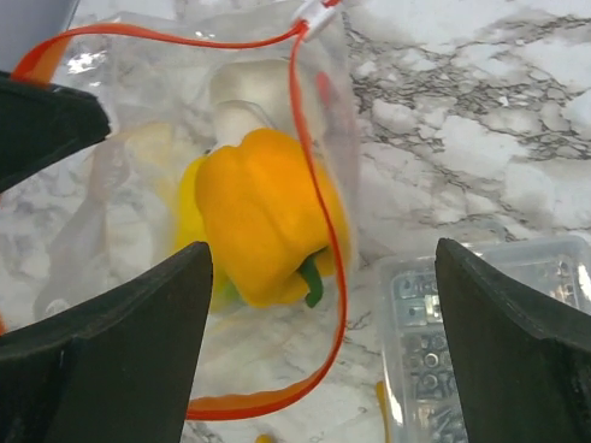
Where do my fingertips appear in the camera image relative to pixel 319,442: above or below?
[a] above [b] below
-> [a]
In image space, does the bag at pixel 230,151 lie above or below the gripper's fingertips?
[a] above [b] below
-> [a]
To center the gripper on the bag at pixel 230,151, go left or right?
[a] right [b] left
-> [b]
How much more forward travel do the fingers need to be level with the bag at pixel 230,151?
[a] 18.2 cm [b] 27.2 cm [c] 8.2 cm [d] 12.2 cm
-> [c]
